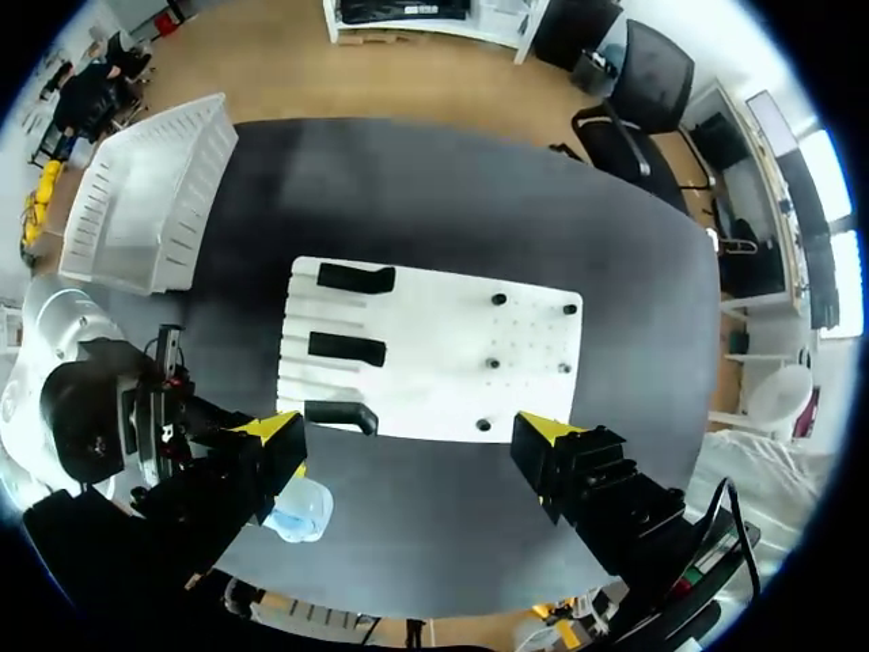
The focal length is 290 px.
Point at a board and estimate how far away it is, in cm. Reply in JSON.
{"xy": [435, 356], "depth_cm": 25.9}
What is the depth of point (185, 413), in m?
0.110
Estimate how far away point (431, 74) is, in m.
1.098
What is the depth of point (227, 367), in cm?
25.3
